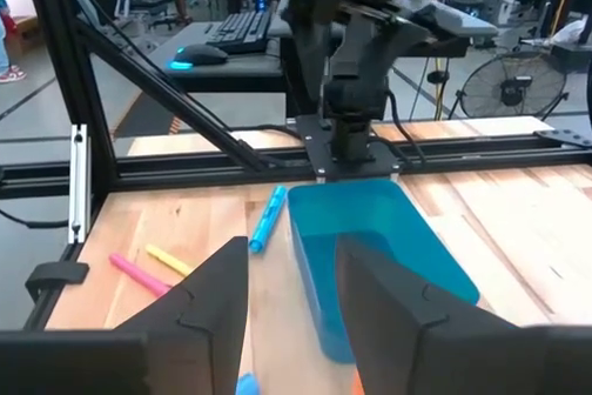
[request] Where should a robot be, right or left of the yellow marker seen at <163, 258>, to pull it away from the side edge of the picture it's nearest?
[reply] right
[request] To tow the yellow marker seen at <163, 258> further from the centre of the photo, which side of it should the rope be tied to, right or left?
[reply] left
